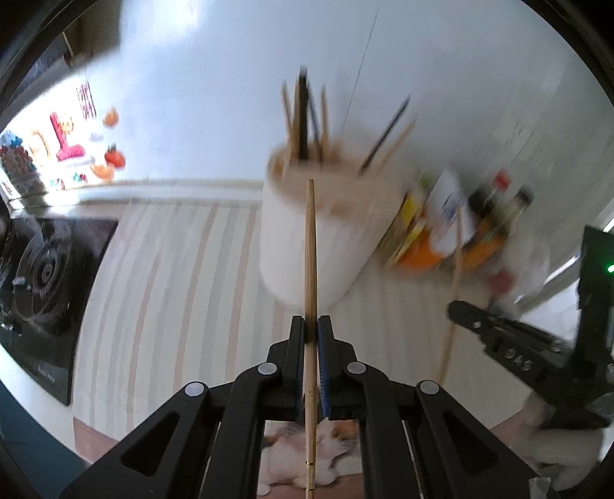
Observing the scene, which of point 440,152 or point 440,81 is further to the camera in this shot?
point 440,152

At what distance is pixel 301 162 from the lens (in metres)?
0.227

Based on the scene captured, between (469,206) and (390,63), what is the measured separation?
0.898 ft

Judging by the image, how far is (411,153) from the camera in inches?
12.83

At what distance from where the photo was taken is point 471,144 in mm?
284

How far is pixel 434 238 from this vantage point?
0.986 feet

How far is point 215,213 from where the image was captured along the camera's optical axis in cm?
39.8

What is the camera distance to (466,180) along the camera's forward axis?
35.0cm

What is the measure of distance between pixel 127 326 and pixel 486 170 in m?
0.661

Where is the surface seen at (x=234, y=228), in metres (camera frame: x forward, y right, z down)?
(0.387, -0.125, -0.050)

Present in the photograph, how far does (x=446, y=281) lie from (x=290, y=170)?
1.179 ft

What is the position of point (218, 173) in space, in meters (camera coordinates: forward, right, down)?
(0.376, -0.158, -0.149)

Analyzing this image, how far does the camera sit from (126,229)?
1.142 ft

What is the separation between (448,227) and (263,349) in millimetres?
297

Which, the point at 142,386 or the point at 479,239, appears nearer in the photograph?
the point at 142,386

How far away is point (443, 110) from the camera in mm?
249

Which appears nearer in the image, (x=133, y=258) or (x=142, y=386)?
(x=142, y=386)

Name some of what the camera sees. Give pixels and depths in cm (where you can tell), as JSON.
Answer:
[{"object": "black stove", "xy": [42, 276]}, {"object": "light wooden chopstick", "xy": [310, 268]}, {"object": "striped mat", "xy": [172, 288], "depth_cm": 31.2}, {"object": "white utensil holder", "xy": [322, 245]}]
